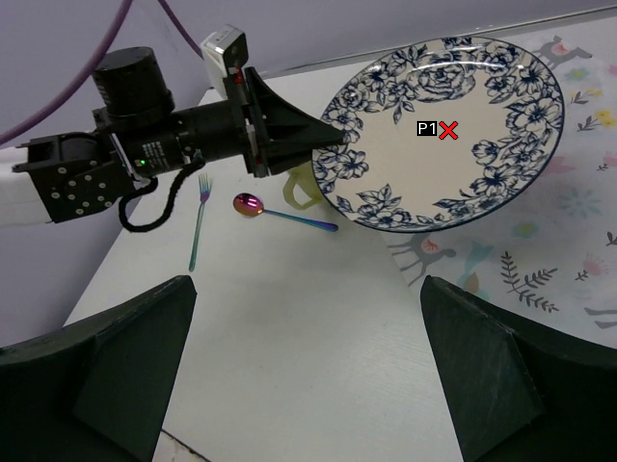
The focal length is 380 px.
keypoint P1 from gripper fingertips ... 256 mm
